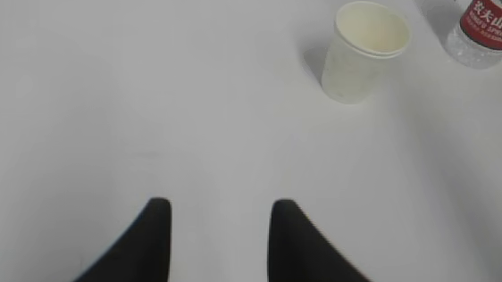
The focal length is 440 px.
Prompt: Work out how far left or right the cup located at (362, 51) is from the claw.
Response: right: 4.8 inches

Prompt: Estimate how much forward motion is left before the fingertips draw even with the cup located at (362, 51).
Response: 10.8 inches

